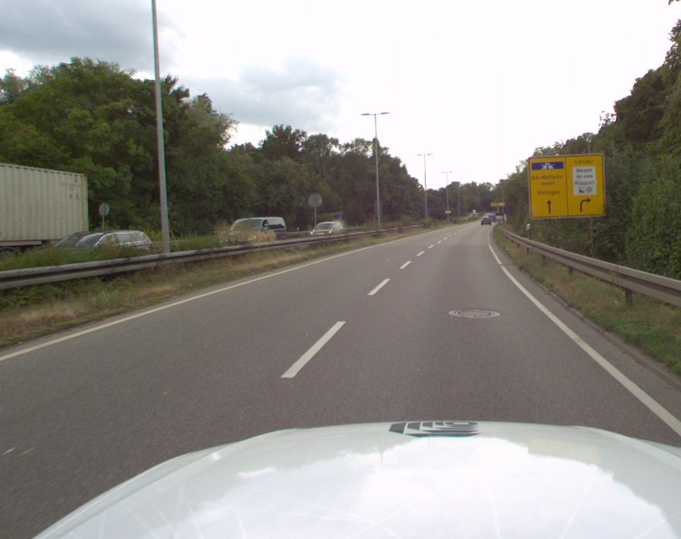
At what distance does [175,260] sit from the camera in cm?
1531

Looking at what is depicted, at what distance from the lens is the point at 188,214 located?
159ft

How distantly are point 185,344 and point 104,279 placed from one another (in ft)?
19.7

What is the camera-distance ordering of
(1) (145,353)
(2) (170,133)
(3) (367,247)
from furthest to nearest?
1. (2) (170,133)
2. (3) (367,247)
3. (1) (145,353)

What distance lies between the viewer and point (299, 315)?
9.09m

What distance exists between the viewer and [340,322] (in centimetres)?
840

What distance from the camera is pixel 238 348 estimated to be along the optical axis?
6.92 metres

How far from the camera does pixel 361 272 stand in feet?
53.7

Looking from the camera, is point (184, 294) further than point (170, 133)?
No

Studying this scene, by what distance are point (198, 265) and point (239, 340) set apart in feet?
31.9

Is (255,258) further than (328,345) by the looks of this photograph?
Yes

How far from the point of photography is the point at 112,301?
10133 mm

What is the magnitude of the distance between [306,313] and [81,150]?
130 feet

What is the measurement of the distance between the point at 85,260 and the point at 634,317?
10.4 m

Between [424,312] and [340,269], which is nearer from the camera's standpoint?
[424,312]

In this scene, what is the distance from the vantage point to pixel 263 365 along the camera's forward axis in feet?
20.0

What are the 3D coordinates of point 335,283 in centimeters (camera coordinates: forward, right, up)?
(1358, -3, -32)

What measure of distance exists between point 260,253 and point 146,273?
709 cm

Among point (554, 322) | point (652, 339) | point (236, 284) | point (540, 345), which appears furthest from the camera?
point (236, 284)

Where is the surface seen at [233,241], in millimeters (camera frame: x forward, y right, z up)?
(20002, -3619, 1043)

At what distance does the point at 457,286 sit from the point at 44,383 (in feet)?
28.6

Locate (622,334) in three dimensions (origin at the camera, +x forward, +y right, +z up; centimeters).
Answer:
(623, 346, -80)

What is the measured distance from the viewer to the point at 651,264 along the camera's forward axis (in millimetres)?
13800
